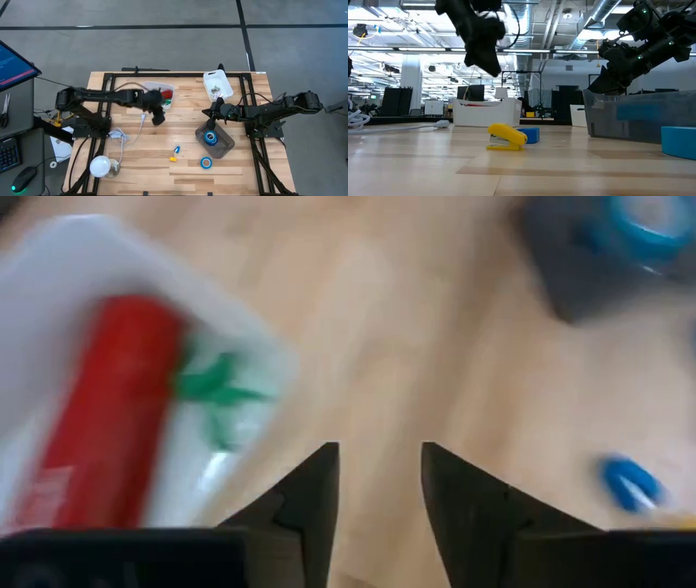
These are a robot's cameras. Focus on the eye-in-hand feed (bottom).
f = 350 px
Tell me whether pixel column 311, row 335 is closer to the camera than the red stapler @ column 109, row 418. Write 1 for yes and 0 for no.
0

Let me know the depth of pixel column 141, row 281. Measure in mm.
Approximately 198 mm.

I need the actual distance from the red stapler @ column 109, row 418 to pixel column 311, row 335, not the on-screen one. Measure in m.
Approximately 0.133 m.

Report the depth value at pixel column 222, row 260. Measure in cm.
It's roughly 25.7 cm from the lens.

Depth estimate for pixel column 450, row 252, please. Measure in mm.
Maybe 283 mm.

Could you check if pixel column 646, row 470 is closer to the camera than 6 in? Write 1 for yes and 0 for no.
0

